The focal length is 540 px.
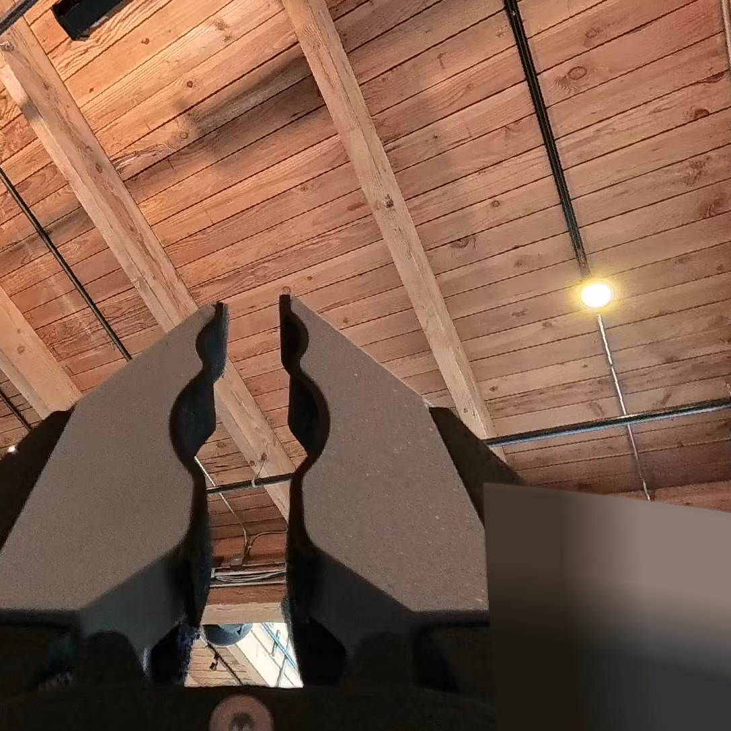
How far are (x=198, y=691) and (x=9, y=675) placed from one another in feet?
0.070

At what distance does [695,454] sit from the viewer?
3044 millimetres

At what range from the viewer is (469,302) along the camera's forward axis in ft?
8.936

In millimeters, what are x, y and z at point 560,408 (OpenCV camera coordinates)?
(924, 207, 3006)

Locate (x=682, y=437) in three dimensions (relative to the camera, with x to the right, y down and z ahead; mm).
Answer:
(1456, 336, 2996)

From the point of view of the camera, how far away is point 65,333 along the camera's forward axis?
10.361 feet

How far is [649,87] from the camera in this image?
215.2cm

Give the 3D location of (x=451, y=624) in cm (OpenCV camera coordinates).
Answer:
(0.9, 3.0, 6.7)

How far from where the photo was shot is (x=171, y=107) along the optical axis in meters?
2.319

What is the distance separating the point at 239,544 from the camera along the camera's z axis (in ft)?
12.934

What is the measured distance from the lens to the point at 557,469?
10.548 ft

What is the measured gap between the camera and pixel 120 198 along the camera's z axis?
2490mm

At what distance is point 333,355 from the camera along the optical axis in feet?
0.359

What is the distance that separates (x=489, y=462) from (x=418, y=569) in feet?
0.081
